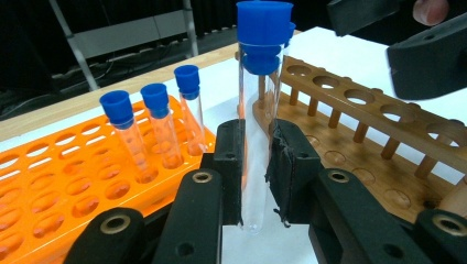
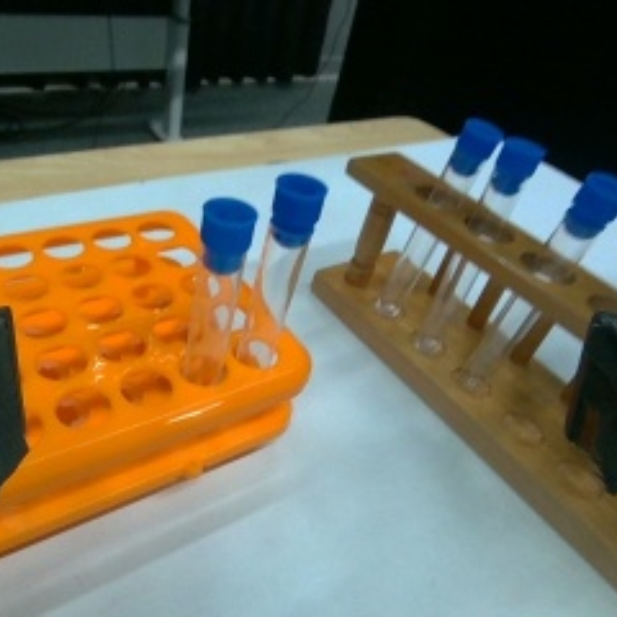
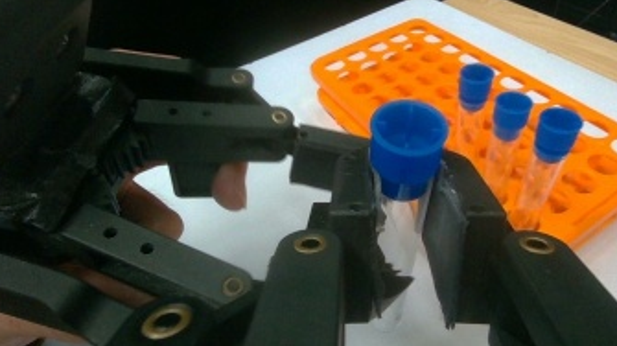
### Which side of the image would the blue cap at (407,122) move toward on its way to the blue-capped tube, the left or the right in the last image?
right

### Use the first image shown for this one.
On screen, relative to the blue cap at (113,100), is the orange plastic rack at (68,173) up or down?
down

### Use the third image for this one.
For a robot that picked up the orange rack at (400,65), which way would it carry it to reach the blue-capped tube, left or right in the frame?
right

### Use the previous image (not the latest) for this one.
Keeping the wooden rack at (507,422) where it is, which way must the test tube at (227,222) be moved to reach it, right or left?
right

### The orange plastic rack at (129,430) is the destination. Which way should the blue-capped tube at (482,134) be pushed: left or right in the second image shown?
left

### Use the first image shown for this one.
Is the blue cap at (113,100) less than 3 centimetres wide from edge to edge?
yes

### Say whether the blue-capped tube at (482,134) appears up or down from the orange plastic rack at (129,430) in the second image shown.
up

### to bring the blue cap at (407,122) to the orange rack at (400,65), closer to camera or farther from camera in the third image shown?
farther

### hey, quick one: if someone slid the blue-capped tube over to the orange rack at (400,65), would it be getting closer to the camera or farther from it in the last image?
farther

